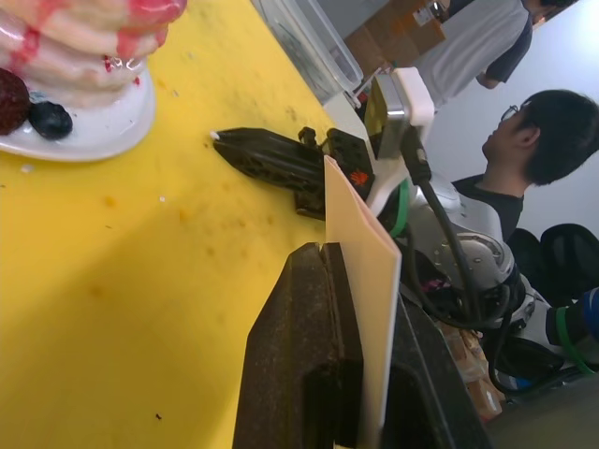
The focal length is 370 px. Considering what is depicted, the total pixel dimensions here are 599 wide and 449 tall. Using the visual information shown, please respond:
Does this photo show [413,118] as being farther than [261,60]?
No

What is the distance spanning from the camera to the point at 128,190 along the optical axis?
162 mm

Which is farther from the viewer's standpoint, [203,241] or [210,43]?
[210,43]

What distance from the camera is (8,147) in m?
0.120

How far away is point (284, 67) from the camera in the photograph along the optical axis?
41.1cm

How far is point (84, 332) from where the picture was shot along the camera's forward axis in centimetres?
11.9

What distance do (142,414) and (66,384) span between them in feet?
0.086

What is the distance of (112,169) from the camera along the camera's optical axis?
0.529ft

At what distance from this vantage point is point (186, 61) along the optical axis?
0.826ft

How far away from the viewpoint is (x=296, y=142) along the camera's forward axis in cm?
25.4

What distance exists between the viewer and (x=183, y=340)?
147 millimetres

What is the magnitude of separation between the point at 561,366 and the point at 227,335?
276 millimetres

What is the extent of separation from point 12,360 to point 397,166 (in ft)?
0.671

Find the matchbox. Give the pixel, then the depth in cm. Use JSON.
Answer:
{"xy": [360, 281], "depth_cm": 6.2}

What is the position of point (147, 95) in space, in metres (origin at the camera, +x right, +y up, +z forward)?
(-0.077, 0.064, 0.183)

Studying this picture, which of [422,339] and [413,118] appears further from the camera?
[413,118]

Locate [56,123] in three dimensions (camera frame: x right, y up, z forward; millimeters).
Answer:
(-87, 37, 130)

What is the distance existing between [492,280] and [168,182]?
9.84 inches
